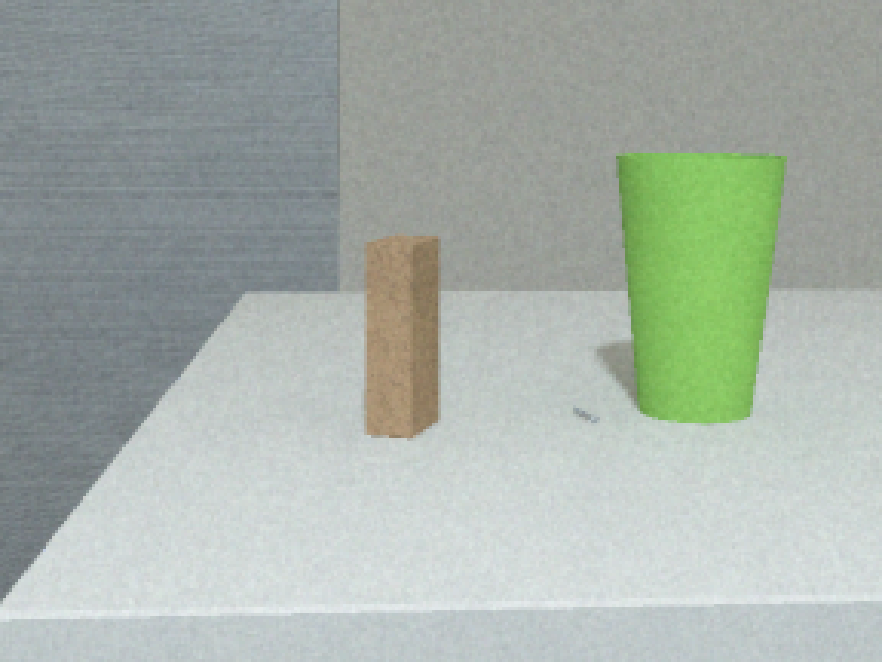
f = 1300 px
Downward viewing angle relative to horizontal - 10°
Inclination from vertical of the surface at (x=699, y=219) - 6°
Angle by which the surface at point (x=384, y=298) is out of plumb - 0°
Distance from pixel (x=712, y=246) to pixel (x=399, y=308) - 16.3 centimetres
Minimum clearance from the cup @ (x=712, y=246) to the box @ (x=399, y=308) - 10.1 centimetres
